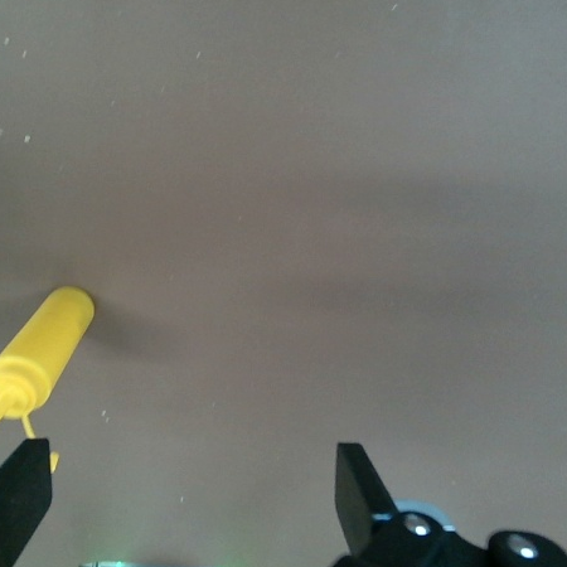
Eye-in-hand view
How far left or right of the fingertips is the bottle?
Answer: left 13.1 centimeters
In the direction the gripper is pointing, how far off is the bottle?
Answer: approximately 20.6 centimeters
